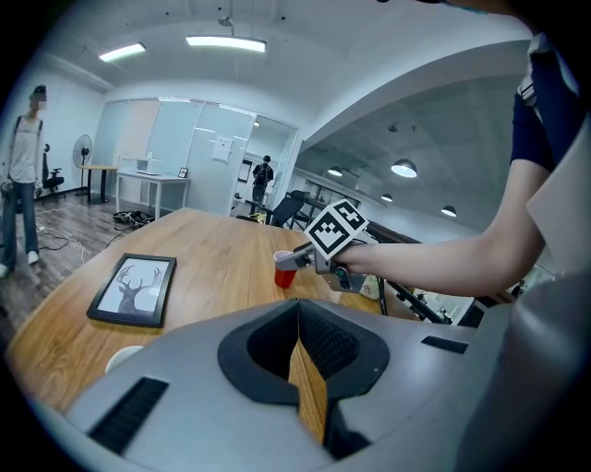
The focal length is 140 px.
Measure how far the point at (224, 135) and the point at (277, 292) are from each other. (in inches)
It's about 126.9 in.

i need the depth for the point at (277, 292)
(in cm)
That's 34.7 cm.

